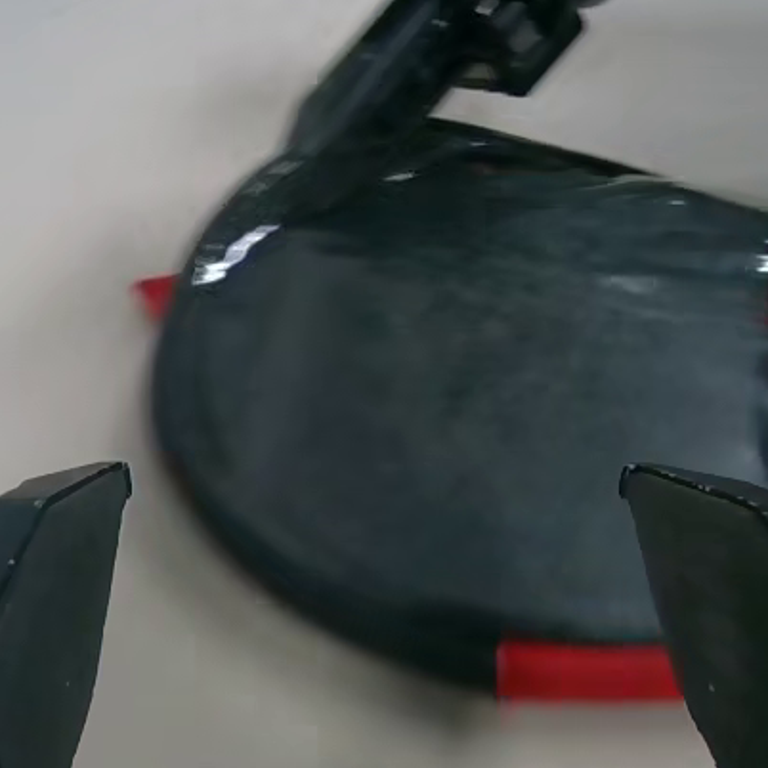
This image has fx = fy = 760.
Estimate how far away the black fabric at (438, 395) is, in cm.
19.2
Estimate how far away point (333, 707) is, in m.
0.148
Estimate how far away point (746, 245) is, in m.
0.197
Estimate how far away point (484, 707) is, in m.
0.145
